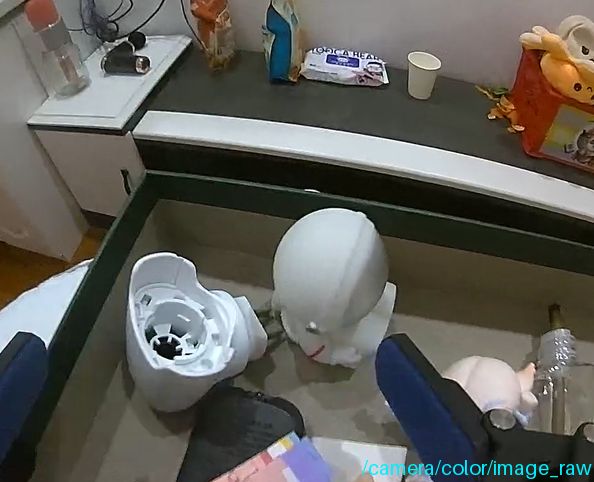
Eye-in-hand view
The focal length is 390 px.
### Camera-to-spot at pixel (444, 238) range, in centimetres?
Approx. 16.4 cm

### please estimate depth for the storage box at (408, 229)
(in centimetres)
Approx. 16.5 cm

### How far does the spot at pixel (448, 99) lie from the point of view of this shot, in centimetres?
Approx. 81.6 cm

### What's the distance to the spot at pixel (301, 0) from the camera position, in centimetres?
Approx. 80.1 cm

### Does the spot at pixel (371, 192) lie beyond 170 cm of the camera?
No

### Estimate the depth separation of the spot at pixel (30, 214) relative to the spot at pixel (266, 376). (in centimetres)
Approx. 66.8 cm

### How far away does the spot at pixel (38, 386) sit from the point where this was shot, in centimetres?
Approx. 8.8 cm

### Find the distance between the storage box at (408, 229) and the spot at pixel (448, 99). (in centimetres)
Approx. 78.4 cm

